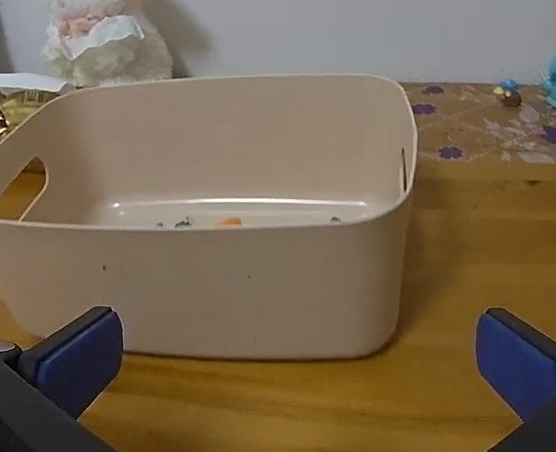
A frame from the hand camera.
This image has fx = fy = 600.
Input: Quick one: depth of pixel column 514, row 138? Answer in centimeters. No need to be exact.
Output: 58 cm
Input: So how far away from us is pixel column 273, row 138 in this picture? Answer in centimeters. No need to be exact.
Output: 49 cm
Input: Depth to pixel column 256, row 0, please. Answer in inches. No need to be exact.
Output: 28 in
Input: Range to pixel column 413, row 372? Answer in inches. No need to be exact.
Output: 14 in
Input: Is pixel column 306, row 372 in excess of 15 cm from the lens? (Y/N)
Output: Y
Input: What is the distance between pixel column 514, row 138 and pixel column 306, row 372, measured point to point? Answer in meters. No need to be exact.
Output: 0.36 m
